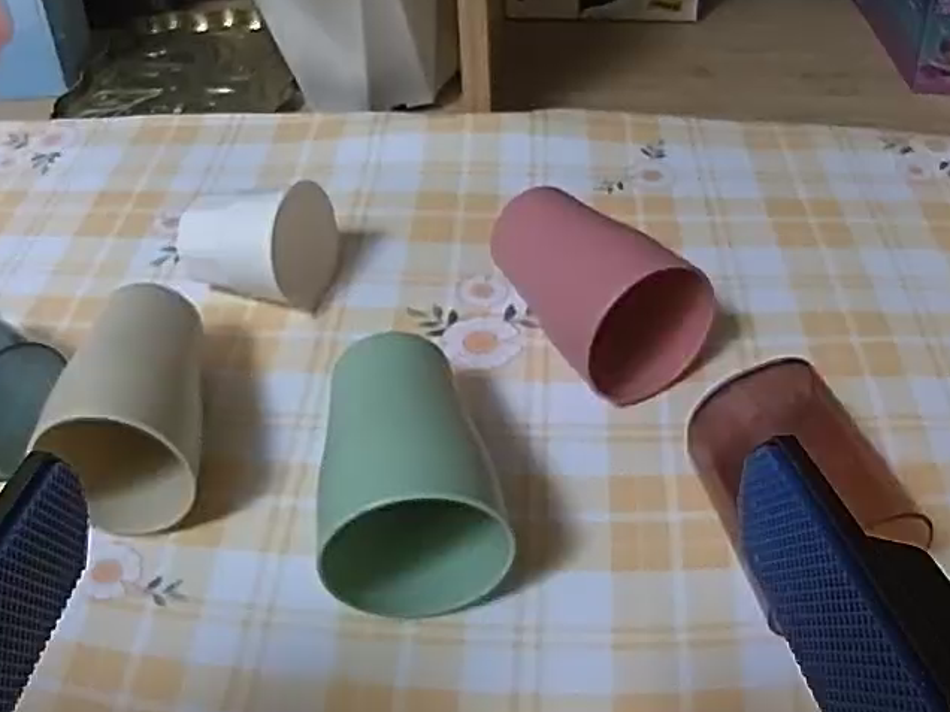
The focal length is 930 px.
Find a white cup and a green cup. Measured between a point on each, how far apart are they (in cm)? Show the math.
White cup: pixel (274, 239), depth ~ 44.6 cm
Green cup: pixel (415, 536), depth ~ 36.1 cm
Gap in the image plane ~ 13.7 cm
Depth gap = 44.6 - 36.1 = 8.5 cm
Distance = sqrt(gap in the image plane**2 + depth gap**2) = sqrt(13.7**2 + 8.5**2) = 16.1 cm
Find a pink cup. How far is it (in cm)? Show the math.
Position in the image: (640, 341)
Opposite edges: (515, 198), (687, 370)
Size in the image = sqrt((687 - 515)**2 + (370 - 198)**2) = 243 px
Actual size ~ 11.9 cm
Distance = focal length * actual size / size in the image = 930 * 11.9 / 243 = 45.5 cm
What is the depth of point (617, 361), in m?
0.43
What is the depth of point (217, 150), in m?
0.62
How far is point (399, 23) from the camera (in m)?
0.62
